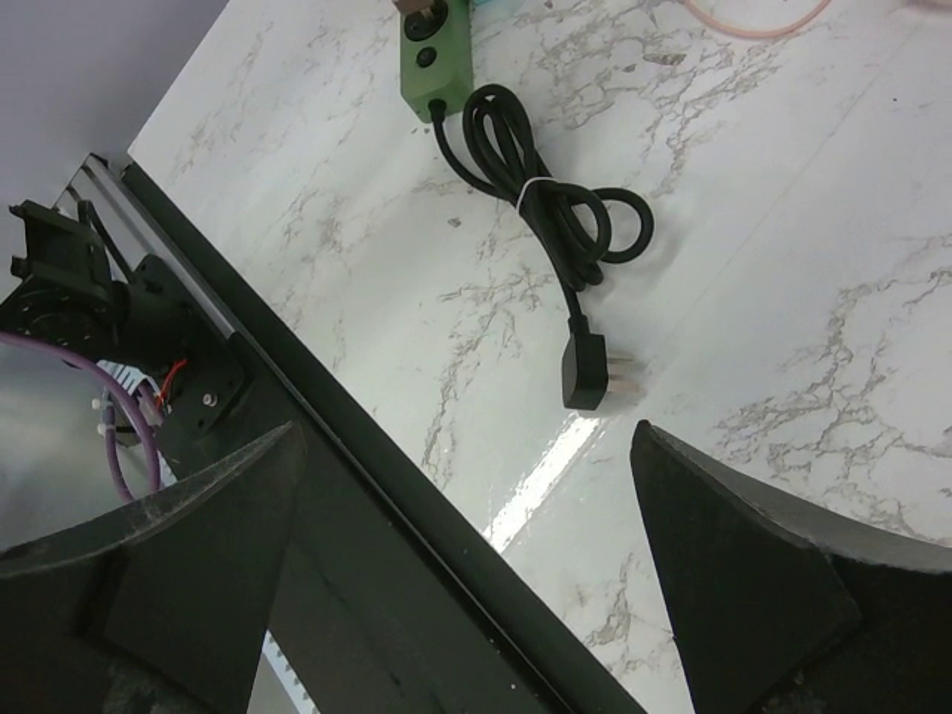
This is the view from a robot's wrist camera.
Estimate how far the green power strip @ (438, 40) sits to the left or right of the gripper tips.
left by 0.021 m
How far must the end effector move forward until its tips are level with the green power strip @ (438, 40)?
0.363 m
